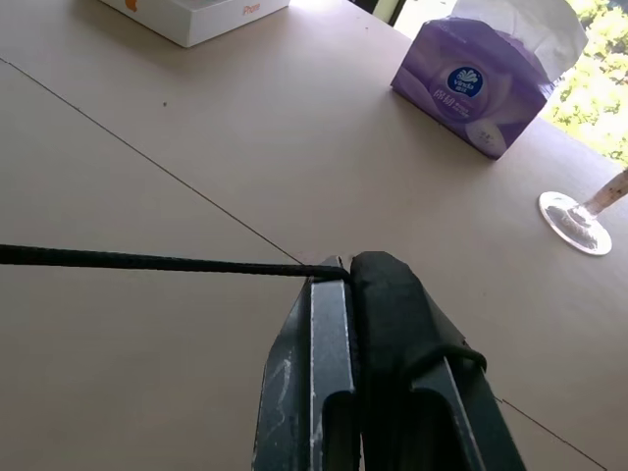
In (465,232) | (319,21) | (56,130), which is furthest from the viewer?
(319,21)

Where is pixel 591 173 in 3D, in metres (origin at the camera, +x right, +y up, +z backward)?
(0.351, 0.078, -0.477)

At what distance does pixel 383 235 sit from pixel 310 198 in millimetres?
53

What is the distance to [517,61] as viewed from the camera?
0.347 m

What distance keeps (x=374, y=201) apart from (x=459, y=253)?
7.0cm

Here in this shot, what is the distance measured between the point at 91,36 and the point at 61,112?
0.091 metres

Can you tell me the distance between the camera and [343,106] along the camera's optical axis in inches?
13.64

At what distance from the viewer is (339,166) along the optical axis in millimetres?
284

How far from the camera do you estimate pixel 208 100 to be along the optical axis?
27.4cm

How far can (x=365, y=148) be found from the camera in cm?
31.5

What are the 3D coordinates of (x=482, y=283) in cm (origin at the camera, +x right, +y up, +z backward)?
(11.6, -3.2, -25.8)

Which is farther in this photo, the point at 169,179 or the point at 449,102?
the point at 449,102

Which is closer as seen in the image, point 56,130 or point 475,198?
point 56,130

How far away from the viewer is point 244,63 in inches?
12.90

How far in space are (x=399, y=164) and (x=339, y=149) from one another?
0.057 meters

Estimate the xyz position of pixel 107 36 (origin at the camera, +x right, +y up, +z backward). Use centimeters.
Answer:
(-14.7, 14.6, -28.0)

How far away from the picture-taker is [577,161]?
0.486 meters

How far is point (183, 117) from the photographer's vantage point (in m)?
0.254

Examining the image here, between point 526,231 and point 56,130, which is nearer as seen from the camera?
point 56,130

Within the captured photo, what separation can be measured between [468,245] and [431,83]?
0.189m

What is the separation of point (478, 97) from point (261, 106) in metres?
0.214

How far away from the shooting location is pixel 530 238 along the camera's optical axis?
322 millimetres

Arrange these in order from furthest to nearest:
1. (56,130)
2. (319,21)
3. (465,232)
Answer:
(319,21) → (465,232) → (56,130)
